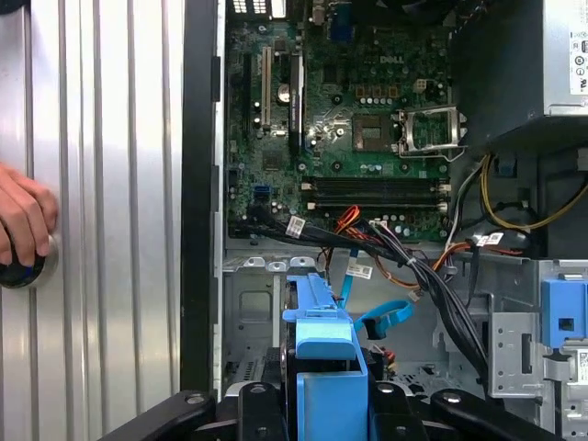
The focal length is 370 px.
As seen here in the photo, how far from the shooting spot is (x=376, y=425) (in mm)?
92

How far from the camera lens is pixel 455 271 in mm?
368

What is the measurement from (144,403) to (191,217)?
290 mm

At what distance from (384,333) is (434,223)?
0.685 feet

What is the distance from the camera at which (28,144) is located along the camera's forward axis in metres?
0.415

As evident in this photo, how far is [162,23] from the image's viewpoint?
42.2 centimetres

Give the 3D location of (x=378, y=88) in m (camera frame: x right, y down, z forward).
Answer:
(0.095, -0.150, 0.402)

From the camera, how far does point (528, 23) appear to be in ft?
0.930

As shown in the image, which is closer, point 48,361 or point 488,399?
point 488,399

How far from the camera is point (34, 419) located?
0.412 meters

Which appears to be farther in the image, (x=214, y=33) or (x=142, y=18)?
(x=142, y=18)

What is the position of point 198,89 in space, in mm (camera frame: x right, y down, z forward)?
(-62, -90, 243)

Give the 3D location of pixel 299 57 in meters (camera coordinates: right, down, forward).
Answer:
(0.008, -0.154, 0.335)

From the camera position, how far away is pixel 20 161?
1.357 feet

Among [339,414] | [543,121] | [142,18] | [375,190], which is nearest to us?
[339,414]

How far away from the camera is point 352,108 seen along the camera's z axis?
15.91 inches

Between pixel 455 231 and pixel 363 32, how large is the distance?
0.244m

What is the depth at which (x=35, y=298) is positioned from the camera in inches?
16.45

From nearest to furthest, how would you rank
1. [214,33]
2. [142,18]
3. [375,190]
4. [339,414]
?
1. [339,414]
2. [214,33]
3. [375,190]
4. [142,18]

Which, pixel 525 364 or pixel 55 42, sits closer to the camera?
pixel 525 364

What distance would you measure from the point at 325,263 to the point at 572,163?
0.887 ft

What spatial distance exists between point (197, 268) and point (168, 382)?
243 mm

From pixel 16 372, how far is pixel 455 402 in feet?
1.598
